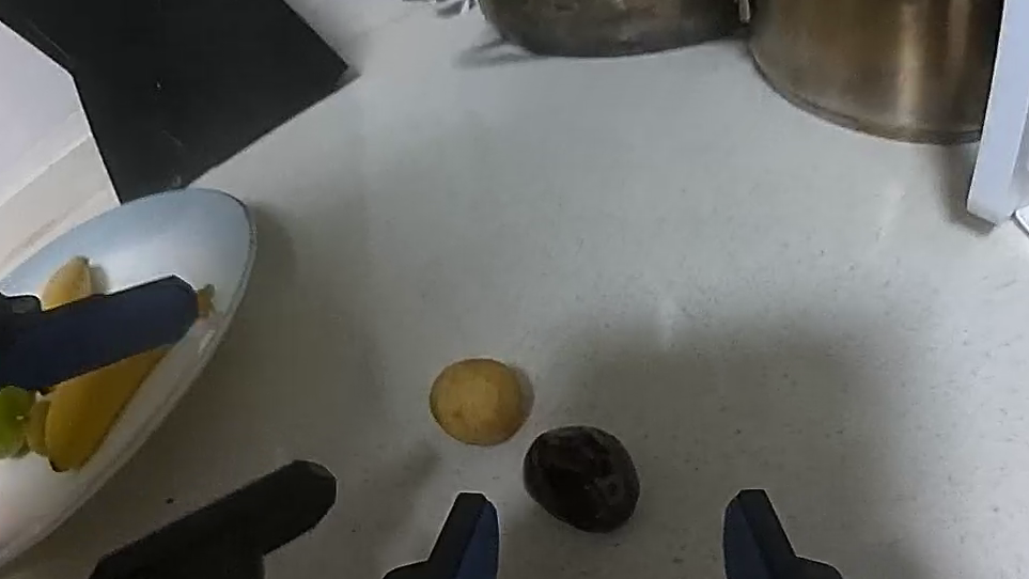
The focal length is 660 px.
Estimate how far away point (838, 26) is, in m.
0.235
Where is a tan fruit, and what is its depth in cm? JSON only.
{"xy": [480, 403], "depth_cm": 17.9}
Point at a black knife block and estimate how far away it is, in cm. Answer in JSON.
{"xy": [152, 29], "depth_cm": 27.1}
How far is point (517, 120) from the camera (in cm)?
31.2
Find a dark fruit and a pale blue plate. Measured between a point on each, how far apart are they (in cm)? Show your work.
Dark fruit: at (581, 480), depth ~ 15.7 cm
Pale blue plate: at (216, 232), depth ~ 26.5 cm
Difference across the image ~ 19.4 cm
Depth difference = 26.5 - 15.7 = 10.8 cm
Straight-line distance = sqrt(difference across the image**2 + depth difference**2) = sqrt(19.4**2 + 10.8**2) = 22.2 cm
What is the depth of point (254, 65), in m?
0.329
